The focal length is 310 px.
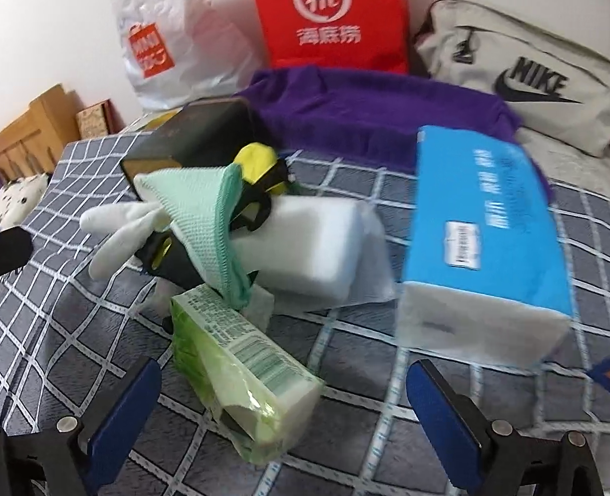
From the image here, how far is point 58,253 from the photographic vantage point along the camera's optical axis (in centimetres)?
24.7

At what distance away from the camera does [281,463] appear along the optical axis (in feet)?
0.39

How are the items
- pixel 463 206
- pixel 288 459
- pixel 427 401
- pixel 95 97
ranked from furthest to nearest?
pixel 95 97 > pixel 463 206 > pixel 288 459 > pixel 427 401

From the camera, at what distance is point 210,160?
0.811 feet

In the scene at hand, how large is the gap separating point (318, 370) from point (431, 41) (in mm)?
475

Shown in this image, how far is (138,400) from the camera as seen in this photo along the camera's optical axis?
3.09 inches

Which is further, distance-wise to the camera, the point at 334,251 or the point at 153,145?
the point at 153,145

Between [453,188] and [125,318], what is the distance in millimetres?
221

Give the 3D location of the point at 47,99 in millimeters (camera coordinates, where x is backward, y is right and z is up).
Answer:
(-598, -752, 474)

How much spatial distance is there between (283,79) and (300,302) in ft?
1.26

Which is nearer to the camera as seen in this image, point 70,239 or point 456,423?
point 456,423

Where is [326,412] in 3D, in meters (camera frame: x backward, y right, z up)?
(-0.134, 0.012, -0.079)

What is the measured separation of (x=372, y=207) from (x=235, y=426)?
181 mm

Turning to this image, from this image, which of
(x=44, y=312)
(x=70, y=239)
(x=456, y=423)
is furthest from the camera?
(x=70, y=239)

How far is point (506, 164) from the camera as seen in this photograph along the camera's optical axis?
0.529 ft

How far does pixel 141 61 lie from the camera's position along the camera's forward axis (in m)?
0.40

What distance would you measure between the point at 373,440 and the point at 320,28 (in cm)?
49.9

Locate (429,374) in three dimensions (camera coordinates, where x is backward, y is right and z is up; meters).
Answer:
(-0.092, 0.043, -0.042)

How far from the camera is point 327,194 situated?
248 millimetres

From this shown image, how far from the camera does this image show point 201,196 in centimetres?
12.9

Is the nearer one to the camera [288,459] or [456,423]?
[456,423]

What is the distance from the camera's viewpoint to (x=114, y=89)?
665 mm

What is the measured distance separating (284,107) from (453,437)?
40.3cm
